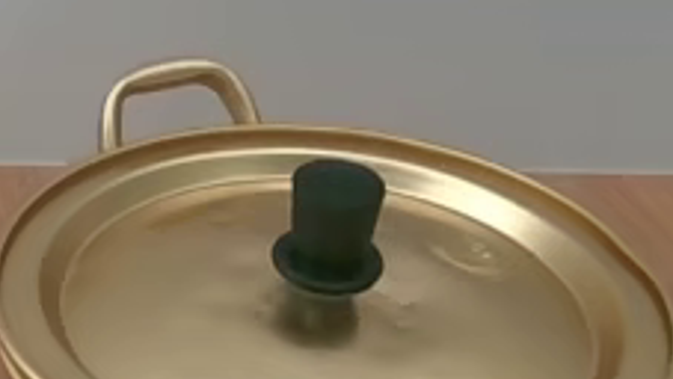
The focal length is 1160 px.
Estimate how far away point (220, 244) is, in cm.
30.9
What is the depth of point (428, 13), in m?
0.472
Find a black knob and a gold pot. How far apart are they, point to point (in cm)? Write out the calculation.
Black knob: pixel (327, 256), depth: about 28.2 cm
Gold pot: pixel (369, 365), depth: about 26.1 cm
Offset in the image plane: about 2.5 cm
Depth offset = 28.2 - 26.1 = 2.1 cm
Straight-line distance = sqrt(offset in the image plane^2 + depth offset^2) = sqrt(2.5^2 + 2.1^2) = 3.3 cm
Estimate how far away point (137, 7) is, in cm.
46.5
